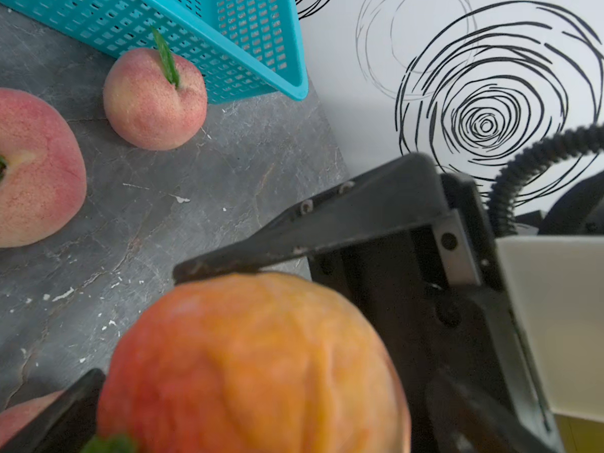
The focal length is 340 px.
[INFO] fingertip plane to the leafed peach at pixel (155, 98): 18 cm
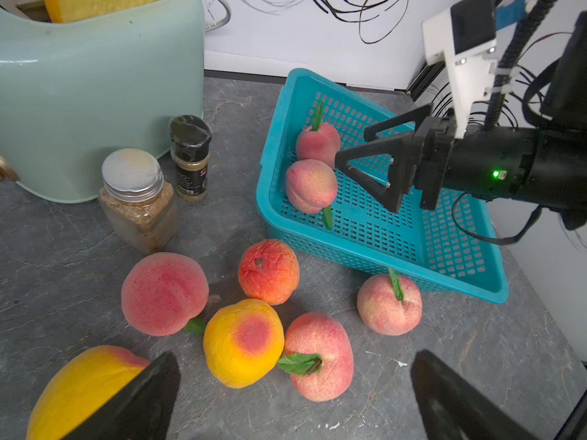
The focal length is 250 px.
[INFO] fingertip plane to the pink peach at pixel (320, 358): 10 cm
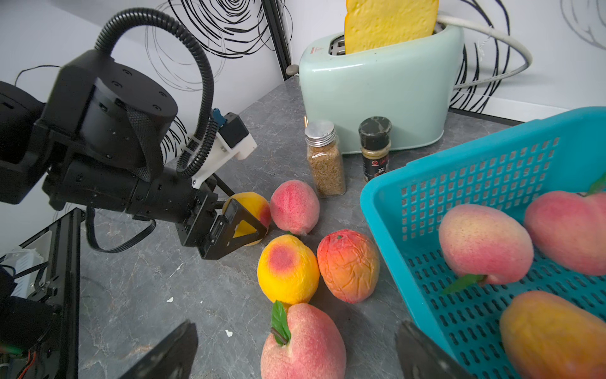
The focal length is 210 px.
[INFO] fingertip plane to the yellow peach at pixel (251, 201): 22 cm
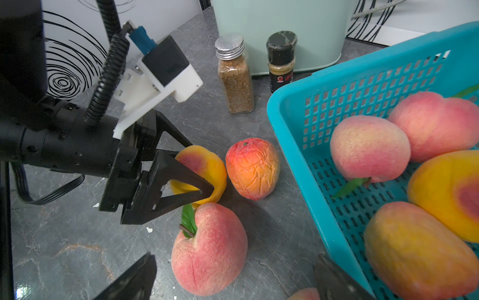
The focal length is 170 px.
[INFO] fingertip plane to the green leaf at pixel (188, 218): 7 cm
